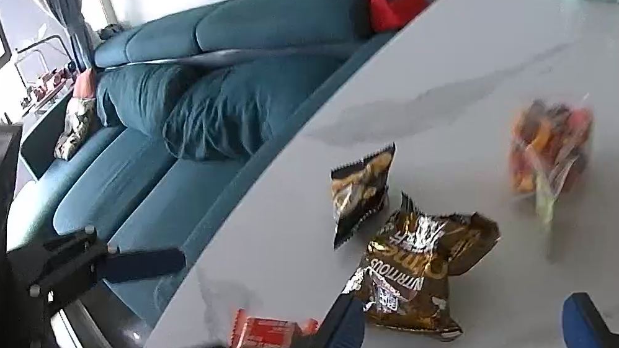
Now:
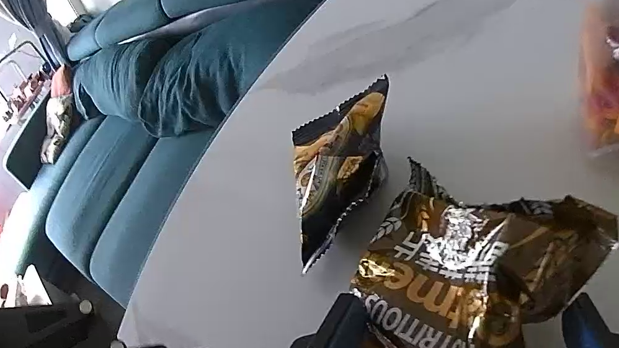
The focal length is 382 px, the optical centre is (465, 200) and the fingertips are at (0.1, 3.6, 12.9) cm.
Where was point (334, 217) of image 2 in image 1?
[358, 217]
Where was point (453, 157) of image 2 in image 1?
[432, 194]
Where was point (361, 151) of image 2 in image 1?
[376, 185]
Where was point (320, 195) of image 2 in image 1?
[352, 206]
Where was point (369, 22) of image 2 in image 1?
[385, 99]
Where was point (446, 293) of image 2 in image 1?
[414, 259]
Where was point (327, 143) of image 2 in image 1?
[358, 178]
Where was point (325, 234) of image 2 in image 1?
[351, 228]
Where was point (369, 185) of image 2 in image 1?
[379, 205]
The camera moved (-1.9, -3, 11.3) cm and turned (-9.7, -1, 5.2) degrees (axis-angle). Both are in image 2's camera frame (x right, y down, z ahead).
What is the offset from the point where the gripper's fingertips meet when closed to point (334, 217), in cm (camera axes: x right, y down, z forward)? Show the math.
Match in image 1: (358, 217)
Lens distortion: small
Corrected for the turn = (358, 217) rotated by (9.7, 1, -5.2) degrees = (364, 162)
Disparity in y = 162 - 217 = -55 px
Pixels from centre = 162 - 200 = -38 px
Depth = (focal length · move down - pixels from centre · move ahead) / disparity = (382 · (-3) - (-38) · 11.3) / (-55) = (-1146 - (-429.4)) / (-55) = -716.6 / (-55) = 13.0 cm
Right of the camera ≈ -4.7 cm
Down from the camera ≈ 0.6 cm
From the fingertips = (right, down, depth) - fingertips = (-4.7, 0.6, 13.0) - (0.1, 3.6, 12.9) = (-4.8, -3.0, 0.1) cm
Would the fingertips close on that exact spot? no
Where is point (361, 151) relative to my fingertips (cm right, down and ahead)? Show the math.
Match in image 1: (376, 185)
Lens distortion: small
Corrected for the turn = (376, 185) rotated by (9.7, 1, -5.2) degrees = (377, 127)
Disparity in y = 127 - 151 = -24 px
Pixels from centre = 127 - 200 = -73 px
Depth = (focal length · move down - pixels from centre · move ahead) / disparity = (382 · (-3) - (-73) · 11.3) / (-24) = (-1146 - (-824.9)) / (-24) = -321.1 / (-24) = 13.4 cm
Right of the camera = (x - centre x) · depth / focal length = (361 - 465) · 13.4 / 382 = -3.6 cm
Down from the camera = (y - centre y) · depth / focal length = (151 - 200) · 13.4 / 382 = -1.7 cm
From the fingertips = (right, down, depth) - fingertips = (-3.6, -1.7, 13.4) - (0.1, 3.6, 12.9) = (-3.7, -5.3, 0.5) cm
Would the fingertips close on that exact spot? no
